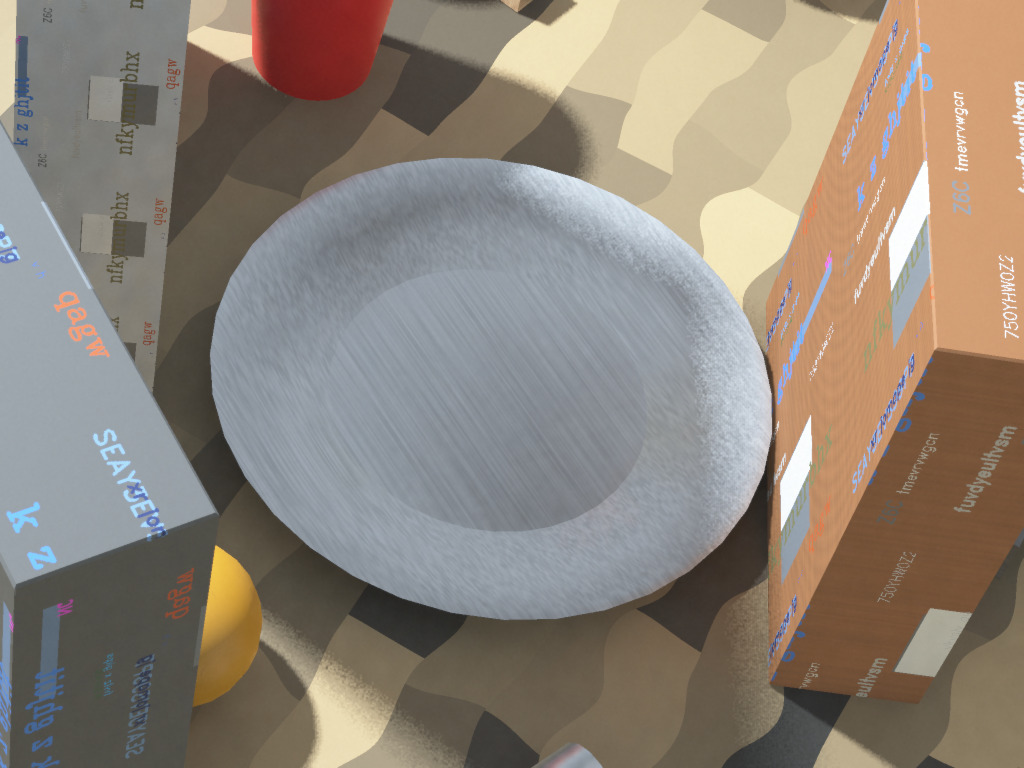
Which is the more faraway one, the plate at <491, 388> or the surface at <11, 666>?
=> the plate at <491, 388>
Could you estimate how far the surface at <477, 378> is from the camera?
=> ~102.3 cm
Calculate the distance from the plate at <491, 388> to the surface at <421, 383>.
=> ~2.8 cm
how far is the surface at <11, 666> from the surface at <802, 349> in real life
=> ~42.9 cm
